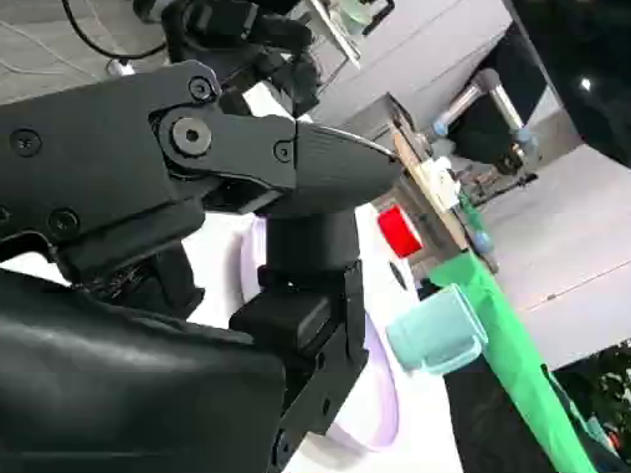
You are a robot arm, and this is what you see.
Input: Which is the far one, the teal mug @ (435, 333) or the lilac plate @ (373, 407)?
Output: the teal mug
Input: Check which of the surface at (18, 25) and the surface at (598, 368) is farther from the camera.
Output: the surface at (598, 368)
Input: Estimate how far from the lens the surface at (612, 375) is. Give it in feet.
Output: 12.8 feet
Input: From this vantage point, how far off is the surface at (440, 140)? Give it in feet.
Output: 9.2 feet
